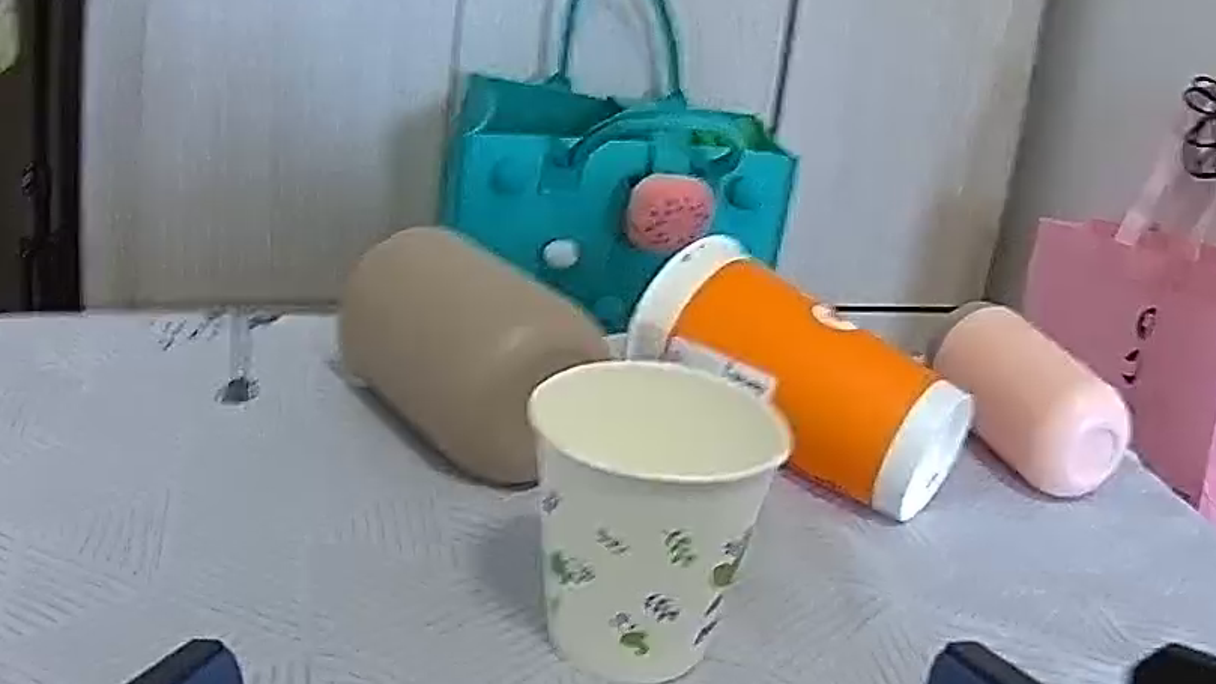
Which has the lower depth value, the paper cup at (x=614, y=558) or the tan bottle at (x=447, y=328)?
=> The nearer one is the paper cup.
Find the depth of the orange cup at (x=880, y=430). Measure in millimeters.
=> Close to 432mm.
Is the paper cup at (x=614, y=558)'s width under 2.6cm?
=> no
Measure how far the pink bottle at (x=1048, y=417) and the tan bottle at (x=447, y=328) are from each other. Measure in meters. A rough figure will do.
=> Around 0.27m.
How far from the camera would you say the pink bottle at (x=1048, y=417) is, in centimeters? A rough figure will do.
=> Close to 48cm.
